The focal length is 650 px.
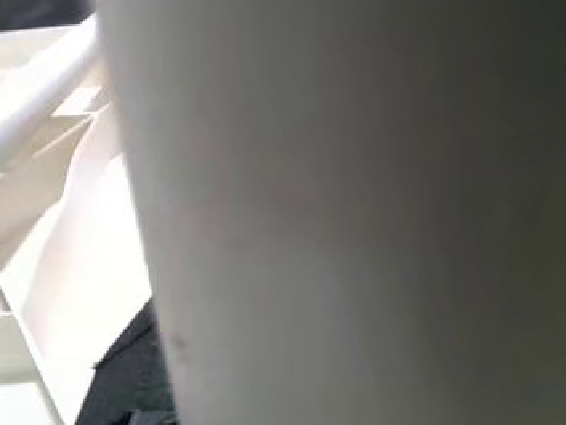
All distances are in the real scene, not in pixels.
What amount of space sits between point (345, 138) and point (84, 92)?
1.237ft

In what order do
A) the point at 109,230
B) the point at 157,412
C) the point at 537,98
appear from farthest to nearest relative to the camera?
the point at 109,230 > the point at 157,412 > the point at 537,98

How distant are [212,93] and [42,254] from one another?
266 mm

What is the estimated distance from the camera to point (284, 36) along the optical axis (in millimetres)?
43

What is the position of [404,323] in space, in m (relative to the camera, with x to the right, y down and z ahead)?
(0.009, 0.008, 0.051)

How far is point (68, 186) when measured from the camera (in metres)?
0.317

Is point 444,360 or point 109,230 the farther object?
point 109,230

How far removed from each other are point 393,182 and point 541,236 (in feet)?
0.037

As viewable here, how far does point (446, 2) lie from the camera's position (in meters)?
0.040

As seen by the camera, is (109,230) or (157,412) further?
(109,230)

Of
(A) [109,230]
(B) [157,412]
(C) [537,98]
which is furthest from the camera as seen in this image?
(A) [109,230]

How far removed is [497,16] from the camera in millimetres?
40

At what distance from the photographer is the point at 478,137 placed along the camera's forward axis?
1.70 inches

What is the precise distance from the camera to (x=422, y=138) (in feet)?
0.143

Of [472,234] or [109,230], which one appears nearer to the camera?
[472,234]

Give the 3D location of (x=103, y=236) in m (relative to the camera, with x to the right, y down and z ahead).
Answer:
(-0.081, 0.010, 0.304)

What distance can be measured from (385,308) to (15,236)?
286 millimetres

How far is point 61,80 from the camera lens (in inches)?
15.73

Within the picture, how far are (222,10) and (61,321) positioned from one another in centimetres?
24.1

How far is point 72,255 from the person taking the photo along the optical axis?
29.4cm

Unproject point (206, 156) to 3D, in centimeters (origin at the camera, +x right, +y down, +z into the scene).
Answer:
(-0.6, -0.4, 4.9)

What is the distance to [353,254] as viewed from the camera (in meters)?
0.048
